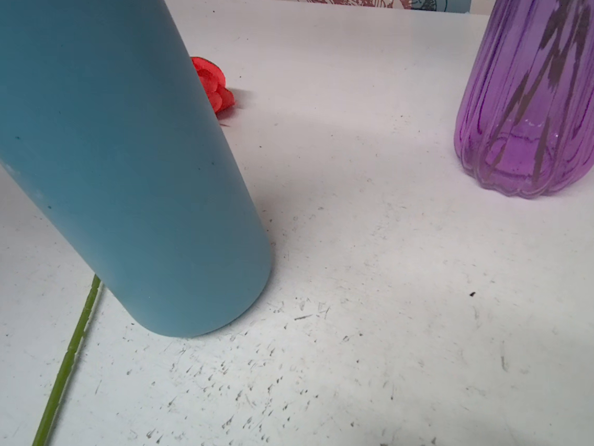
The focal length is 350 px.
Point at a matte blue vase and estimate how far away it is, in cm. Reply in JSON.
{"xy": [50, 47], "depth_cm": 11.0}
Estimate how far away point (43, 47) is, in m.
0.109
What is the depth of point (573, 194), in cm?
27.2
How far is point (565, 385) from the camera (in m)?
0.188
